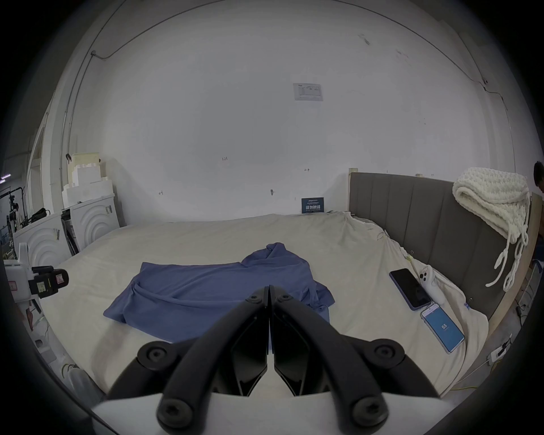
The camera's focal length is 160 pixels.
What's the range from the camera to the surface at (359, 266) in millimetres?
Answer:
Approx. 473 mm.
Check which of the surface at (253, 283) and the surface at (204, 194) is farther from the camera.
Answer:
The surface at (204, 194).
I need the actual distance from the surface at (204, 194) to the surface at (297, 150), not the on-screen one. (in millimetres)
Answer:
Approx. 795 mm.
